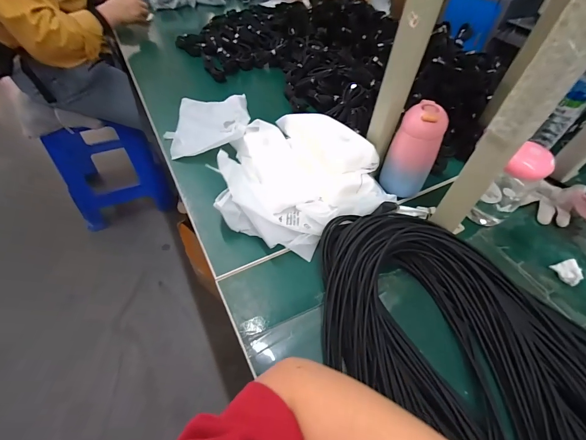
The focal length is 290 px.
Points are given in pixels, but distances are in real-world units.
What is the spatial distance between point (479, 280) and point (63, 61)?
111.9 centimetres

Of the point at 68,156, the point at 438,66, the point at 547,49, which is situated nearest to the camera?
the point at 547,49

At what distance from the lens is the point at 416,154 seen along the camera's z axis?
459 millimetres

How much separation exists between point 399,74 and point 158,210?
4.096 feet

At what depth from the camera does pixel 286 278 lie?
16.59 inches

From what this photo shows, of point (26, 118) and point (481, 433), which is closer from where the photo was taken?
point (481, 433)

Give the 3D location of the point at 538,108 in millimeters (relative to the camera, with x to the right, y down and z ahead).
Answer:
(232, -105, 274)

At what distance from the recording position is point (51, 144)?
1.055 meters

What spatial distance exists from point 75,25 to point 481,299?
3.501ft

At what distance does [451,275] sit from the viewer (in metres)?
0.394

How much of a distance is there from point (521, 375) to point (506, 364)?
0.016 metres

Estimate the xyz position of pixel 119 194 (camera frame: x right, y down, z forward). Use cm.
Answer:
(-79.0, -11.7, 132.3)

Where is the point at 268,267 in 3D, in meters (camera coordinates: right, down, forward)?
(-0.036, 0.069, 0.427)

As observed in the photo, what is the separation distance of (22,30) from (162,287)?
88.0 cm

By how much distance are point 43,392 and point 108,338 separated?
26.1 cm

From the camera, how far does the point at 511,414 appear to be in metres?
0.314

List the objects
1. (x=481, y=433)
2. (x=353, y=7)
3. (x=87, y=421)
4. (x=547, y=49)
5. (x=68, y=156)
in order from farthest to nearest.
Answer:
(x=68, y=156)
(x=87, y=421)
(x=353, y=7)
(x=481, y=433)
(x=547, y=49)

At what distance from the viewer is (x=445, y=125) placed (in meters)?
0.425

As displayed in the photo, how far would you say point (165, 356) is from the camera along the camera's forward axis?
113.9cm

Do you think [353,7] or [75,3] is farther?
[75,3]

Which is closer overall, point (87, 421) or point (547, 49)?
point (547, 49)

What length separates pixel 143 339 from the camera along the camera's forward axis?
1107 millimetres

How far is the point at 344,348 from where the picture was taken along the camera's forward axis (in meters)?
0.334
